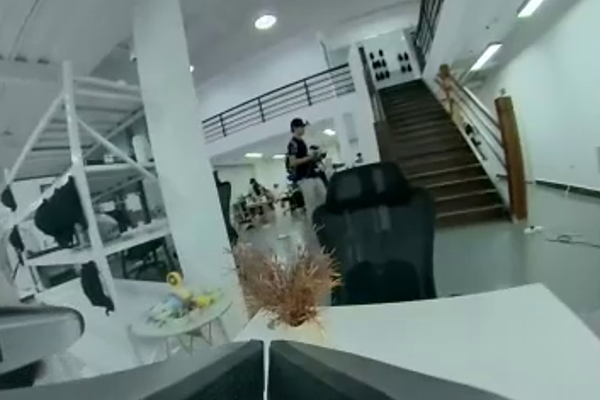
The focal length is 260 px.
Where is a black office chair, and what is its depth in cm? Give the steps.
Pixel: (376, 223)
Edge pixels: (318, 237), (433, 228)
Apparent size = sqrt((433 - 318)^2 + (237 - 228)^2) = 115 px
Actual size ≈ 46.9 cm
Depth = focal length * actual size / apparent size = 260 * 46.9 / 115 = 106.0 cm
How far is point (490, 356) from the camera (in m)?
0.346
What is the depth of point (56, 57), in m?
1.757
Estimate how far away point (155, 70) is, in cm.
127.5
